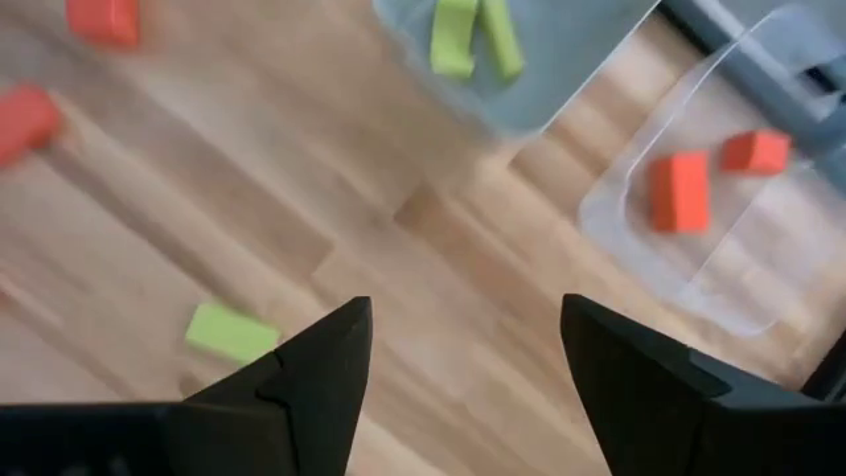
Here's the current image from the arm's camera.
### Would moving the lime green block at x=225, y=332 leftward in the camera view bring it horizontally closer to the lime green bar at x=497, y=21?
No.

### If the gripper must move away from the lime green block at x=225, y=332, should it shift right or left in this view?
Right.

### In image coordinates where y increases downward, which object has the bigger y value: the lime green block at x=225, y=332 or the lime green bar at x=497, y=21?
The lime green block.

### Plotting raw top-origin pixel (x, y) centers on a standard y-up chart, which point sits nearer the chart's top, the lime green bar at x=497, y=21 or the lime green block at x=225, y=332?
The lime green block.

